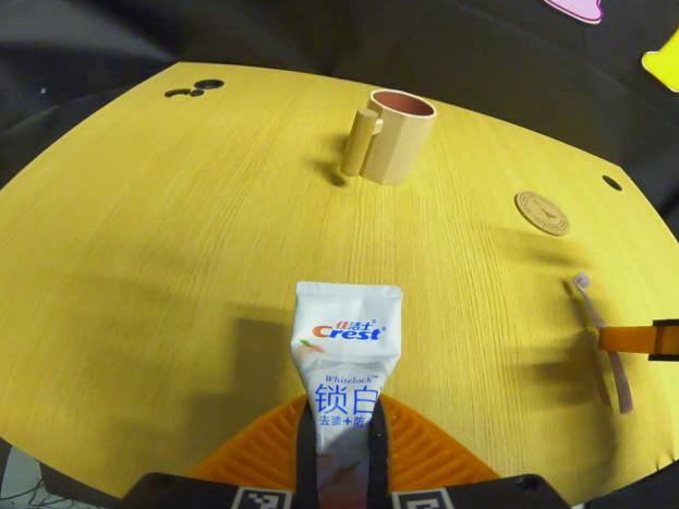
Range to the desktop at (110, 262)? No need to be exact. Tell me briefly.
Estimated at 0.25 m.
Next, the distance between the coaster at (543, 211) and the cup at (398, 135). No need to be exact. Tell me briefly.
About 0.25 m, straight-line.
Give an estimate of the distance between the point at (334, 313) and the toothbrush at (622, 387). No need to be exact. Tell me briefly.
Best guess: 0.32 m.
